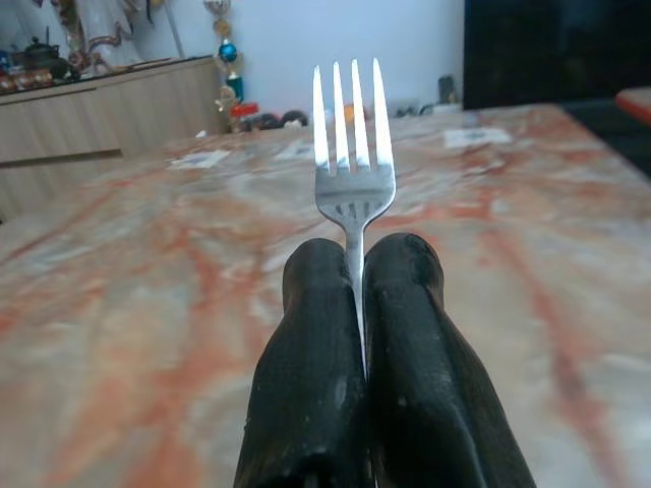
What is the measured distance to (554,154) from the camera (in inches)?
22.15

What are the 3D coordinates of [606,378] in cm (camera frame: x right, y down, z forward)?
(15.6, 7.5, 23.1)

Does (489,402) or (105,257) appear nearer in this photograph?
(489,402)

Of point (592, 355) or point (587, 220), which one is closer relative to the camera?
point (592, 355)

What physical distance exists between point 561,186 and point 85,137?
3.605ft

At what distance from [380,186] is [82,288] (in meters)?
0.392

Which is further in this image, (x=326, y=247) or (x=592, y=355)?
(x=592, y=355)

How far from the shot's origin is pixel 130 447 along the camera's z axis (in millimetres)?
234

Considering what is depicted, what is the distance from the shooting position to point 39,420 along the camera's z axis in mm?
262

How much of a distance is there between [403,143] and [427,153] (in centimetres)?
7.7

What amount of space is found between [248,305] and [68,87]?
98.2 centimetres

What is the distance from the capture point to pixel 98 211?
0.623 m

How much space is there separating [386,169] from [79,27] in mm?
1511

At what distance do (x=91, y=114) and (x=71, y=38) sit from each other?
434mm

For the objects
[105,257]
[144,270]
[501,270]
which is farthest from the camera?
[105,257]

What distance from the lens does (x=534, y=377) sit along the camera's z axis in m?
0.238

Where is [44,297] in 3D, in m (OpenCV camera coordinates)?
(-0.278, 0.052, 0.406)

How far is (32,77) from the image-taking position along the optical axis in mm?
1111

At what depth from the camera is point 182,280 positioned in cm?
39.4

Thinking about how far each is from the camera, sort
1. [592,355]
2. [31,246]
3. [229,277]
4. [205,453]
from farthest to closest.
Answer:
[31,246], [229,277], [592,355], [205,453]

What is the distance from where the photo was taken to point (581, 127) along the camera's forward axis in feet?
2.170

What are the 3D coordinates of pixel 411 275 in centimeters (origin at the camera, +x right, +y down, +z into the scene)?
(1.7, 0.6, 8.4)

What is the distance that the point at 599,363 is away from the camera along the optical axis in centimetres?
24.0
